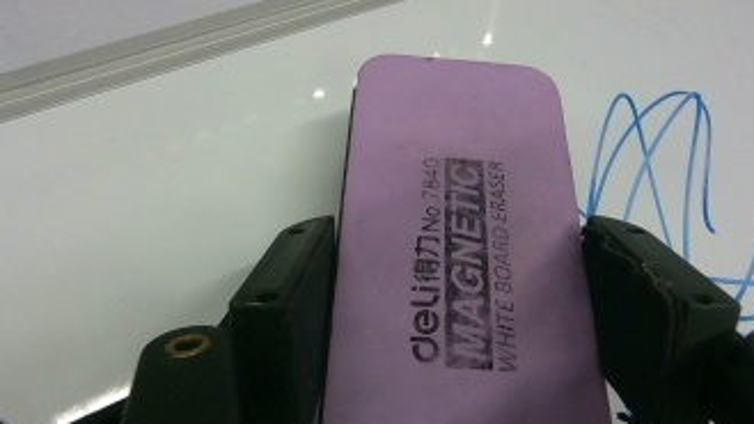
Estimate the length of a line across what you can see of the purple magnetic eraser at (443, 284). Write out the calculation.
Actual size ≈ 4.4 cm
Opposite edges: (338, 284), (585, 284)
Size in pixels = 585 - 338 = 247 px
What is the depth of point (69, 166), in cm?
13.2
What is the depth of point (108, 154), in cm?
13.5
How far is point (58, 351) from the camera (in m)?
0.110
